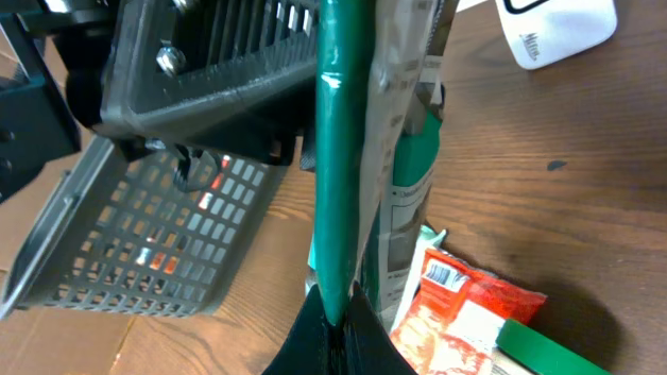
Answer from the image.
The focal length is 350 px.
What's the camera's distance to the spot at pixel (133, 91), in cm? 10
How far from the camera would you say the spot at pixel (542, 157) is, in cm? 34
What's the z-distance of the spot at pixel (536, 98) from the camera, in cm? 37
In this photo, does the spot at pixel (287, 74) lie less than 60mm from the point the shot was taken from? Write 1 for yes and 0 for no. 0
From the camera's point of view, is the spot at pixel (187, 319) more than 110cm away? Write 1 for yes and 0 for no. 0
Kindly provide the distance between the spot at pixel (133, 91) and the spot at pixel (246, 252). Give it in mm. 544
